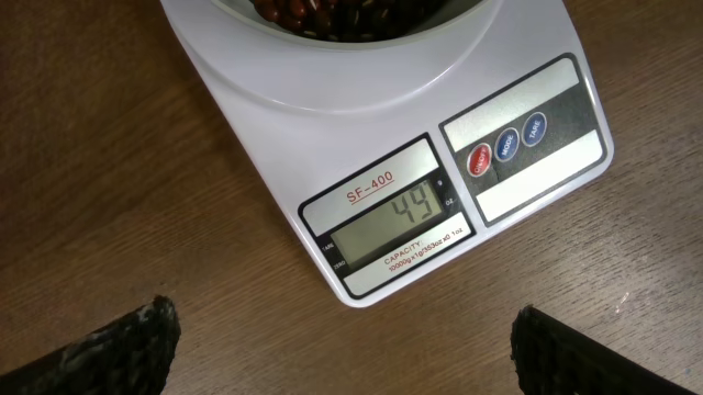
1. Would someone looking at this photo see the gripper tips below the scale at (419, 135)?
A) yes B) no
A
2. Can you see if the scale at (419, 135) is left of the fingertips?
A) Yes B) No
B
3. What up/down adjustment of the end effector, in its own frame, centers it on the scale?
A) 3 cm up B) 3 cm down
A
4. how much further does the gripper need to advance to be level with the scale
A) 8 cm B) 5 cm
A
